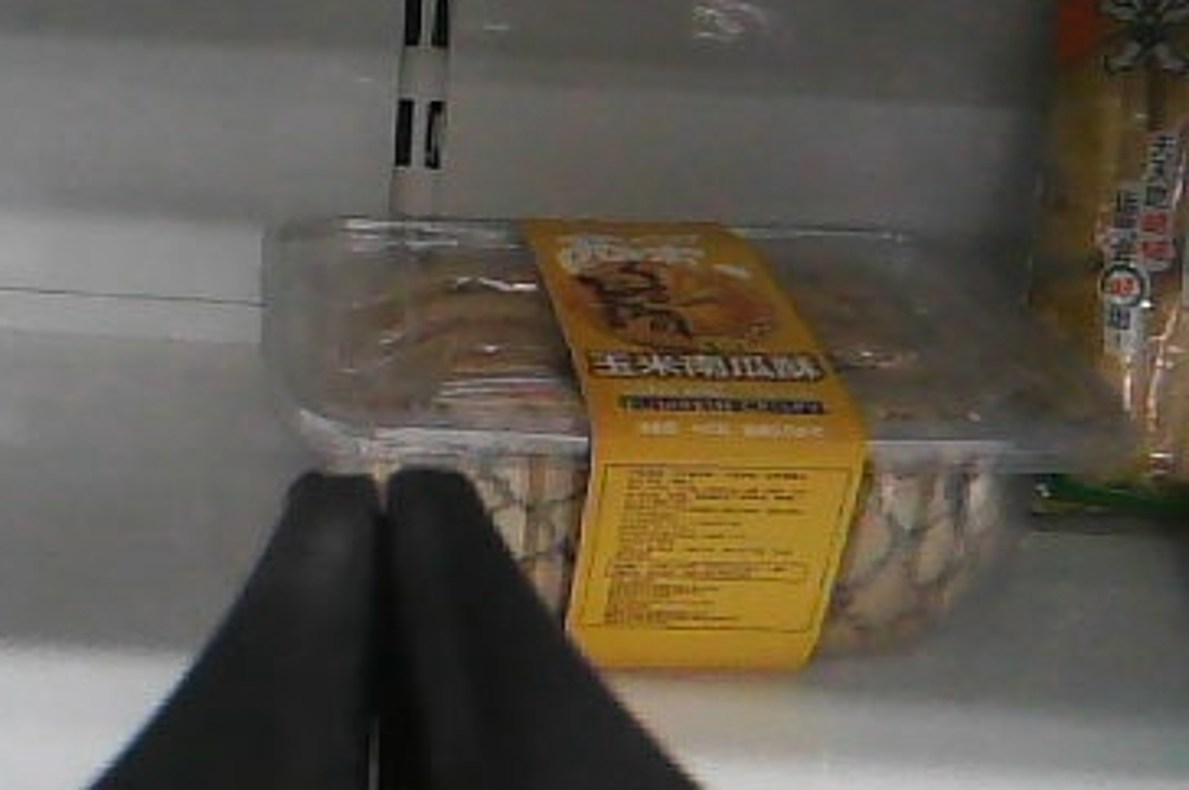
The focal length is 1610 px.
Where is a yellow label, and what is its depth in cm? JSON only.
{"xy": [723, 419], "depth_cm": 42.5}
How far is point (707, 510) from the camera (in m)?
0.43
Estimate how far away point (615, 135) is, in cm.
61.5
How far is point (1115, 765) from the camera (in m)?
0.44
